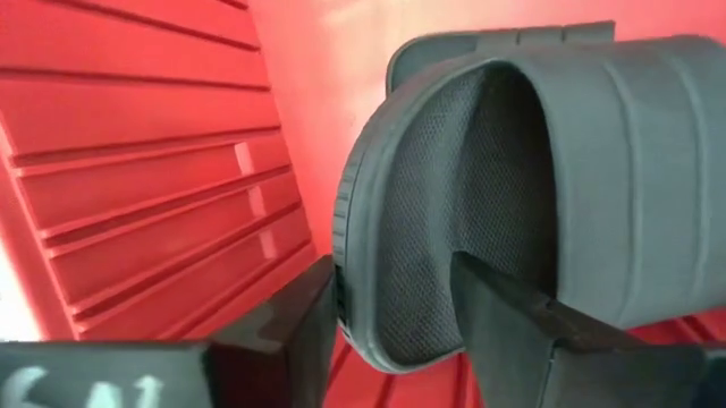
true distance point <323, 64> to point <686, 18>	22.3 centimeters
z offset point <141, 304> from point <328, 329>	9.2 centimeters
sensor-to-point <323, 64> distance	27.7 centimeters
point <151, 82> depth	19.8 centimeters
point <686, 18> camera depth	20.3 centimeters
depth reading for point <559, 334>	6.0 centimeters
